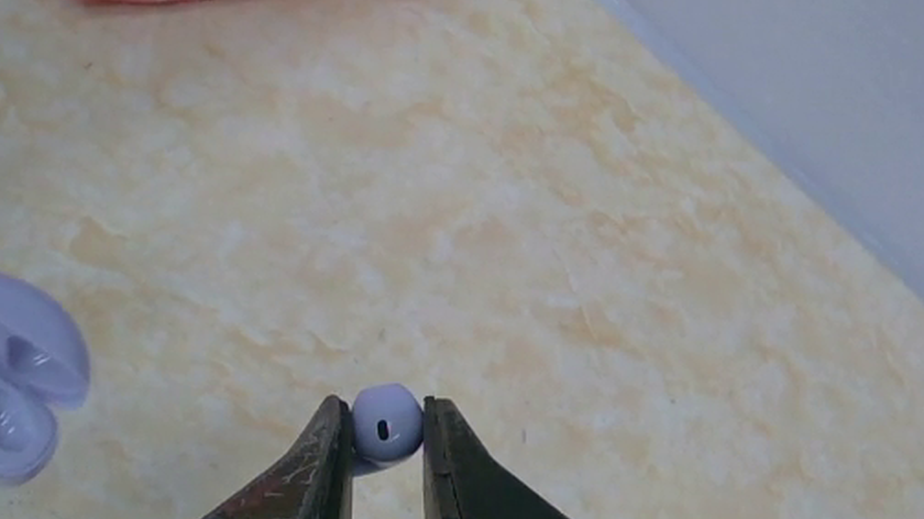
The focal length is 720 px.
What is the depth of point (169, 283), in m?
0.42
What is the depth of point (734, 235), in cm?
54.6
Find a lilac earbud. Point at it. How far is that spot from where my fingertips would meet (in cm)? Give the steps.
Where the fingertips would meet: pixel (396, 411), depth ≈ 14.9 cm
Lilac earbud: pixel (387, 413), depth ≈ 14.0 cm
Forward = object depth − fingertip depth = 14.0 − 14.9 = -0.9 cm
Right of the fingertips ≈ -0.1 cm
Down from the fingertips ≈ -0.1 cm
Straight-line distance = √(forward² + right² + down²) = √((-0.9)² + (-0.1)² + (-0.1)²) = 0.9 cm
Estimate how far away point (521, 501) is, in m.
0.09
